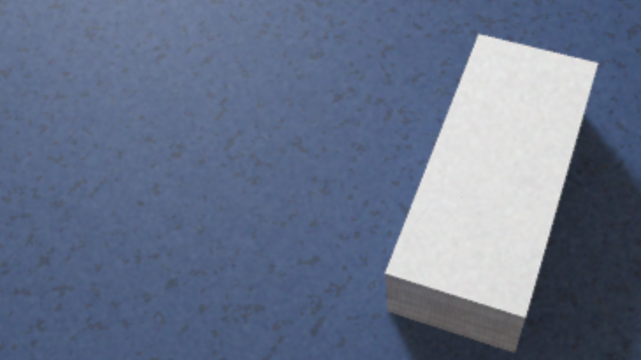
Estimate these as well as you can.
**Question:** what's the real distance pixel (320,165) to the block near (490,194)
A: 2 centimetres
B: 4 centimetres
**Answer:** B

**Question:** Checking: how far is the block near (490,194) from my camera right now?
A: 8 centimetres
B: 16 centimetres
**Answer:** B

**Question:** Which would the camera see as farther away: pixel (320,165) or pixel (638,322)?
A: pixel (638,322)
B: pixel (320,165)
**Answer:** B

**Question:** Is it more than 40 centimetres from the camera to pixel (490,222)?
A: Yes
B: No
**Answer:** B

